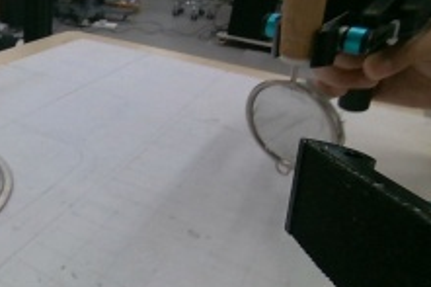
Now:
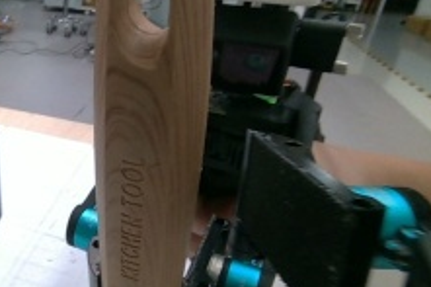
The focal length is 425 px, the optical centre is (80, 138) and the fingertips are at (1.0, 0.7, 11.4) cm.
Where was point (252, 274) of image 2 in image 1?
[361, 30]
